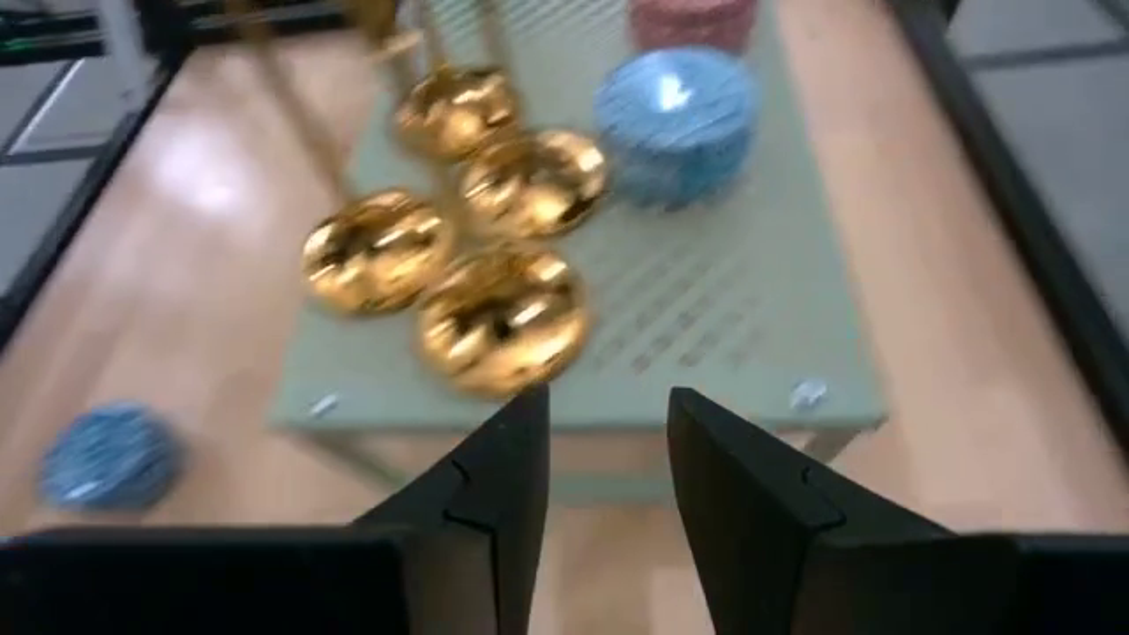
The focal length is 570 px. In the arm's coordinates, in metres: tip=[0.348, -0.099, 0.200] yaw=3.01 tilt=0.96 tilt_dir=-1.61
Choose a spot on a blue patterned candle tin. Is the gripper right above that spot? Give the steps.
Blue patterned candle tin: at (680, 96)
Spot straight below the gripper: (637, 590)
Error right in the picture ≈ 0.029 m
Error up in the picture ≈ 0.143 m
Picture right, in the arm's axes = (cos(yaw), sin(yaw)) = (cos(3.01), sin(3.01)) = (-0.991, 0.131)
Picture up, in the arm's axes = (-sin(yaw), cos(yaw)) = (-0.131, -0.991)
Move = error right * picture right + error up * picture up = 0.029 * (-0.991, 0.131) + 0.143 * (-0.131, -0.991) = (-0.047, -0.138) m
Target = tip + move = (0.348, -0.099) + (-0.047, -0.138) = (0.301, -0.237) m
Length of the move = sqrt((-0.047)^2 + (-0.138)^2) = 0.146 m
Lined up (within 0.02 m)? 0.146 >= 0.02, so no
